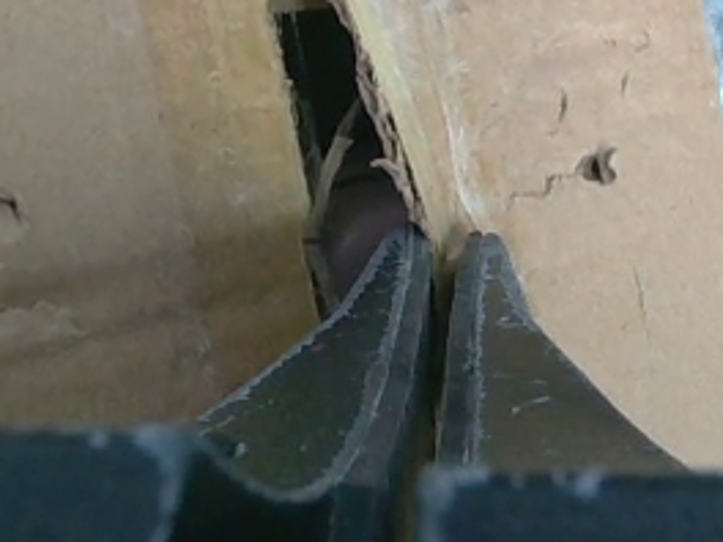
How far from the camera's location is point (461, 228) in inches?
5.85

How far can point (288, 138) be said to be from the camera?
0.14m

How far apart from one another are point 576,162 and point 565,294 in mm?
20

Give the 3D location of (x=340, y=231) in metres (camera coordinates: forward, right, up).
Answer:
(0.148, -0.002, 0.006)

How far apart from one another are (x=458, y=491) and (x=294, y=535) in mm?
15

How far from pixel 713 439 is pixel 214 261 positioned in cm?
8.9

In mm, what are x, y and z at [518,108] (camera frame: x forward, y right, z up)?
(157, 23, 24)

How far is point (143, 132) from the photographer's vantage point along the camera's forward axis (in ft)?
0.44

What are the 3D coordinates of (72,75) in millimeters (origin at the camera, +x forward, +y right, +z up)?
(129, -34, 23)

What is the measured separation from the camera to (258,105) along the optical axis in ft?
0.47

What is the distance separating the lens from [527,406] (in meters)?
0.09

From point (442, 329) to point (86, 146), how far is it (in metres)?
0.05

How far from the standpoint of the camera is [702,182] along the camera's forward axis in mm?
177

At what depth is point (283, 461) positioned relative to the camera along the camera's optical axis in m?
0.08

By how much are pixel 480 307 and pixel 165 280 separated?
0.04 m

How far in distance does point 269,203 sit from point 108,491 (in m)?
0.11

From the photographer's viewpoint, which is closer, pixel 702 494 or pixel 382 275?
pixel 702 494

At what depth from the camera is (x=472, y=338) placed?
10.4 centimetres

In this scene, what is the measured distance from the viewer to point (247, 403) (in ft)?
0.30
